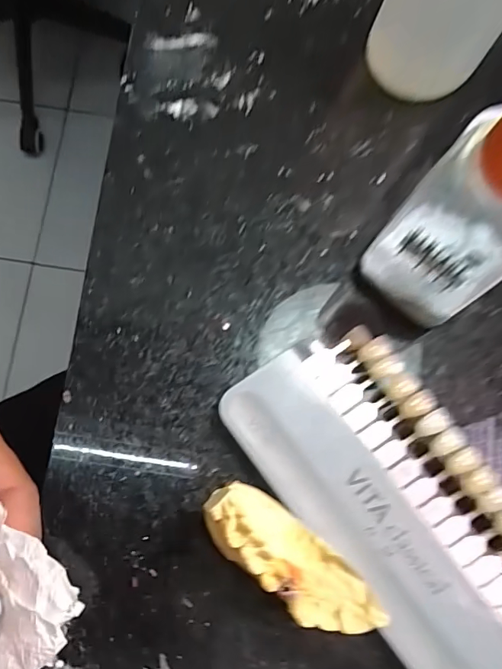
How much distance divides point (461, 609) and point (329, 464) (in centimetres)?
6.5

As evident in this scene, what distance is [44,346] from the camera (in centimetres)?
116.9

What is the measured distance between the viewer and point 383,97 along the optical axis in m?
0.259

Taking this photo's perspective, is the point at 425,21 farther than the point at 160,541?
Yes

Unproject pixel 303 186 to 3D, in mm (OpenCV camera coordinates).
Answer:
(17, -56, 230)

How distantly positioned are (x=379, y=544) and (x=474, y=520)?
3.7 centimetres

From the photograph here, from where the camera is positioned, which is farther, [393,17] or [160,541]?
[393,17]

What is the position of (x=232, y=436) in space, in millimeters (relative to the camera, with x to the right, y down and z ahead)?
(-8, 39, 173)

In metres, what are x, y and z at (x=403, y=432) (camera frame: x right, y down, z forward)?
(0.054, 0.039, 0.187)

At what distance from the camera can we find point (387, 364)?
195 mm

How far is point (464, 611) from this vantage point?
163 millimetres

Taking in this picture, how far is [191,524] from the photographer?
160 millimetres

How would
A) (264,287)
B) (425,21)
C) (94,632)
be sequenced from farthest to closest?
(425,21), (264,287), (94,632)

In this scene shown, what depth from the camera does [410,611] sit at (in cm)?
16.0

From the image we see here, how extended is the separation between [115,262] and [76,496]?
0.096 m

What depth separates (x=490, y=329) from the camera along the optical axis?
21.9cm

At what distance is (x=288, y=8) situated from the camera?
26.8cm

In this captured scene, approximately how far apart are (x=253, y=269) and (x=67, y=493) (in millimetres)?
116

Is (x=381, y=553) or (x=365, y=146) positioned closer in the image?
(x=381, y=553)

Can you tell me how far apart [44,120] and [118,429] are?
1.274m

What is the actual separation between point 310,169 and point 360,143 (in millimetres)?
25

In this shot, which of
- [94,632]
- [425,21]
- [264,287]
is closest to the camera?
[94,632]

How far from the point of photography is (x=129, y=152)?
0.721 feet
